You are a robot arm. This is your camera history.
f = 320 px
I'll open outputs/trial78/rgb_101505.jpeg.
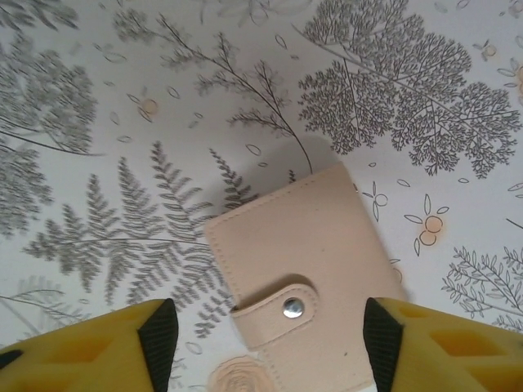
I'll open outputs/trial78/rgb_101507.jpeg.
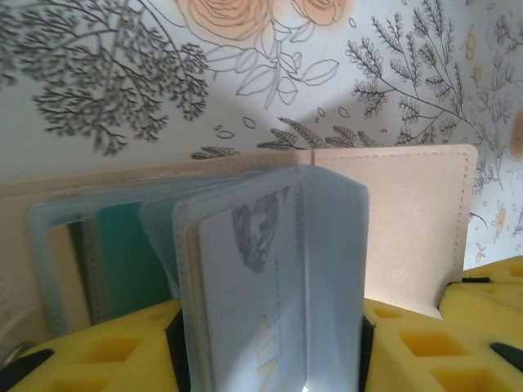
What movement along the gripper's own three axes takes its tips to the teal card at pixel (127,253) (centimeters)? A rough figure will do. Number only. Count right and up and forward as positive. [-4, +2, +0]
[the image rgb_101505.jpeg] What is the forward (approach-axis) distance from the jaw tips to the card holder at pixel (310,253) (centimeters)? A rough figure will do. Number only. 5
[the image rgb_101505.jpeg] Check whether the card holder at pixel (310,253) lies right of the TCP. yes
